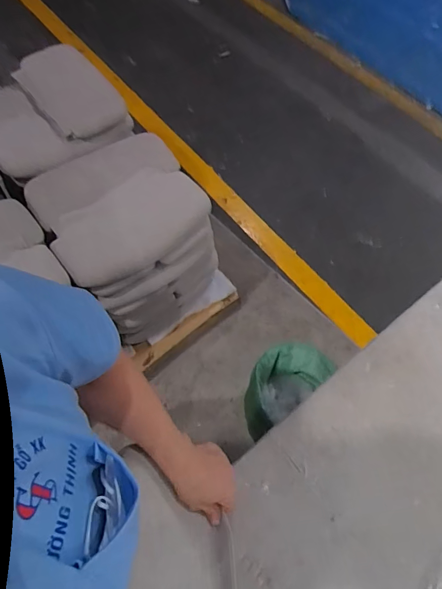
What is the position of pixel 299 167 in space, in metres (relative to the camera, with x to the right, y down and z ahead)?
(0.397, -0.640, 2.038)

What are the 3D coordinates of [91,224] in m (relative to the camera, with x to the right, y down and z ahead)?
(-0.364, -0.196, 1.132)

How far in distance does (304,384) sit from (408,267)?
1417mm

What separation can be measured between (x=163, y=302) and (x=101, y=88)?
2.248ft

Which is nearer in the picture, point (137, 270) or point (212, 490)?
point (212, 490)

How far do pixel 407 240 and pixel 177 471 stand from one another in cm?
192.1

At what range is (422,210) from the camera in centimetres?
210.8

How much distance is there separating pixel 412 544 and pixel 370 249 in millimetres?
1398

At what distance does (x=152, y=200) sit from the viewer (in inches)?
46.46

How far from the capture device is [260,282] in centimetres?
170.3

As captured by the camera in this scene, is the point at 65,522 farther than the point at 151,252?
No

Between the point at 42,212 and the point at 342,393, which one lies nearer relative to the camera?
the point at 342,393

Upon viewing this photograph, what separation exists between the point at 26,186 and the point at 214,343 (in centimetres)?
83.8

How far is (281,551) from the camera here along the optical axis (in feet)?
2.000

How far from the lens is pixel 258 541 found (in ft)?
2.026

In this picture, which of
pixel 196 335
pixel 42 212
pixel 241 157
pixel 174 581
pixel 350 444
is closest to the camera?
pixel 174 581

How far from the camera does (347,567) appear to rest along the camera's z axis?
0.604 meters

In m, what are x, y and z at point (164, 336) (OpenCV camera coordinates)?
(-0.207, 0.153, 1.483)

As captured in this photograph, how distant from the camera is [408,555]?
0.613 metres

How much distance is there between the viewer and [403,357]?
0.767 m

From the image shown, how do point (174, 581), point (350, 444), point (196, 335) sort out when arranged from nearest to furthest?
1. point (174, 581)
2. point (350, 444)
3. point (196, 335)

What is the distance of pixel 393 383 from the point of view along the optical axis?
74.2cm

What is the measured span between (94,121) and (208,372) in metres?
0.945
